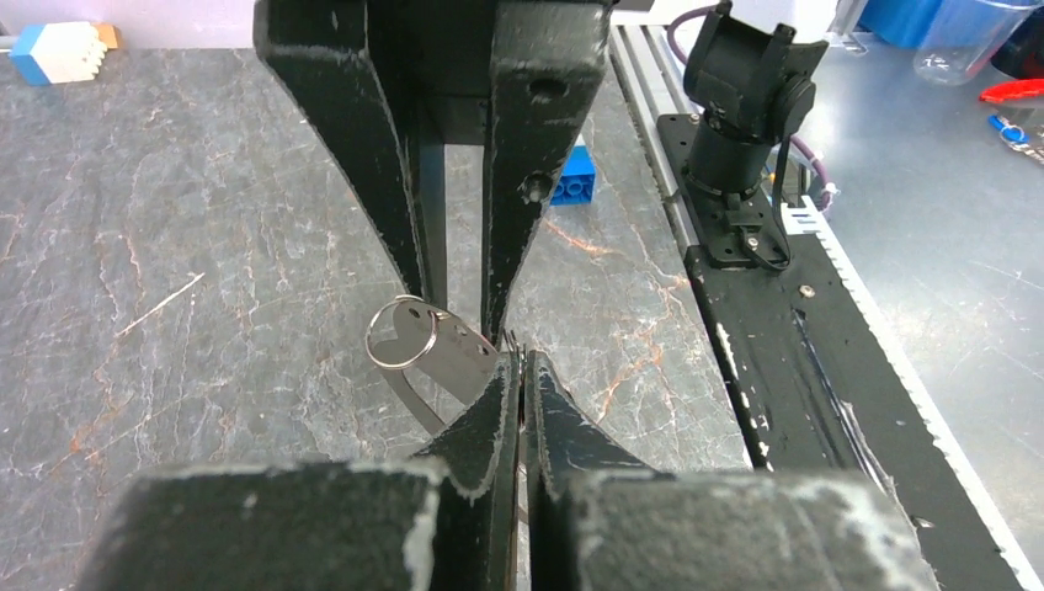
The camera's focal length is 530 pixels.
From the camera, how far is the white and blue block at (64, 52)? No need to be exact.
53 centimeters
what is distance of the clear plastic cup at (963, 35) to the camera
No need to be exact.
57 centimeters
